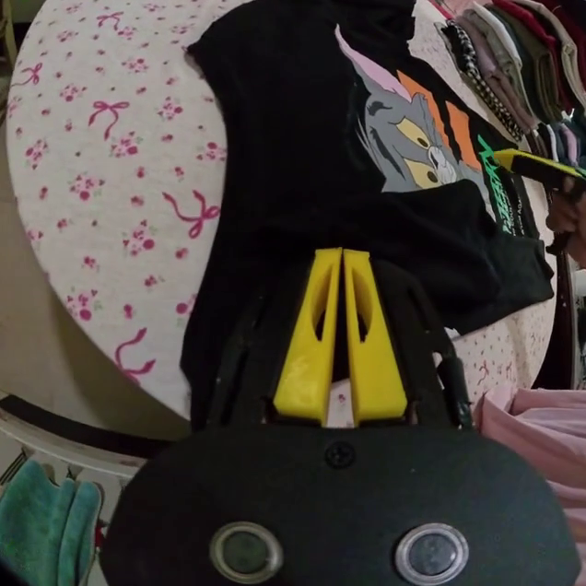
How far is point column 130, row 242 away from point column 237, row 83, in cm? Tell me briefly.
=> Point column 237, row 83 lies at a distance from point column 130, row 242 of about 14.9 centimetres.
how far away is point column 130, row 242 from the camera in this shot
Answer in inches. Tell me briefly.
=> The range from the camera to point column 130, row 242 is 5.5 inches.
